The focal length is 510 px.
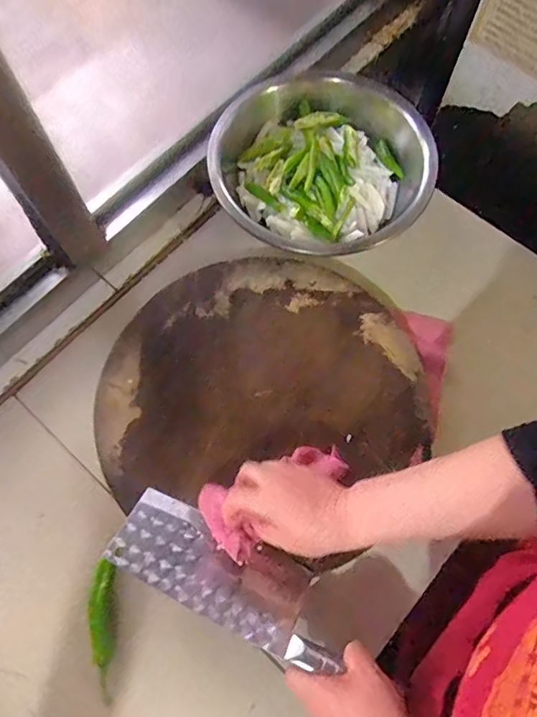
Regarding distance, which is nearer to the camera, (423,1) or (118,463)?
(118,463)

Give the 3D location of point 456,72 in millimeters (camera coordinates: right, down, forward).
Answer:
(253, -384, 688)

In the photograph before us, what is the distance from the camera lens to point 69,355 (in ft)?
2.156

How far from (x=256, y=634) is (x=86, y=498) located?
0.248 metres

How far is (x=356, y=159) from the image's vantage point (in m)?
0.698

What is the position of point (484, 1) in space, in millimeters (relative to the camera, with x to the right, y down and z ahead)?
(246, -406, 582)

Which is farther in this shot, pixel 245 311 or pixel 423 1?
pixel 423 1

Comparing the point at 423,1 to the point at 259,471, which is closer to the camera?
the point at 259,471

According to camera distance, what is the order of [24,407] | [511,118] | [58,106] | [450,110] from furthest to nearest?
1. [58,106]
2. [450,110]
3. [511,118]
4. [24,407]

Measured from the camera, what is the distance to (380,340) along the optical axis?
604 millimetres

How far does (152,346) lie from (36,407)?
160 mm

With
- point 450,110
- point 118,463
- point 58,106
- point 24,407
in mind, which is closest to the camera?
point 118,463

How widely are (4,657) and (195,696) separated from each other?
19.5 cm

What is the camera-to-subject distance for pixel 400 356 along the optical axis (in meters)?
0.600

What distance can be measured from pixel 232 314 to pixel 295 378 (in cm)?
11.2

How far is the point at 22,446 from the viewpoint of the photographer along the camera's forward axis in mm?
599

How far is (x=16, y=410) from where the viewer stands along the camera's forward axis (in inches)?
24.18

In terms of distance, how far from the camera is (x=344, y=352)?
0.605 meters

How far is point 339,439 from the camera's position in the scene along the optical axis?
0.582m

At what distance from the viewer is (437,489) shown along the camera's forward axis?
0.413m

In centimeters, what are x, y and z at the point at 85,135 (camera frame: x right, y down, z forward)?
(-80.6, -98.0, 224.9)

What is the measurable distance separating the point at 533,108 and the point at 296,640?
67.0 cm

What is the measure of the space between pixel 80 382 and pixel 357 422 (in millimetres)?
350
